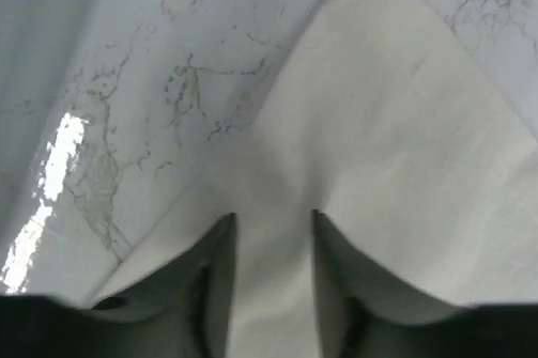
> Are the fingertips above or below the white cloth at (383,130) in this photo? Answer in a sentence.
In the photo, the fingertips are below the white cloth at (383,130).
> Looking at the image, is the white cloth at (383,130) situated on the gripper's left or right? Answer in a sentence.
Relative to the gripper, the white cloth is on the right.
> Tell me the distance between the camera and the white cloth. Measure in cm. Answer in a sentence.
The picture puts the white cloth at a depth of 16.1cm.
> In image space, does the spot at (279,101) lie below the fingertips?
No.
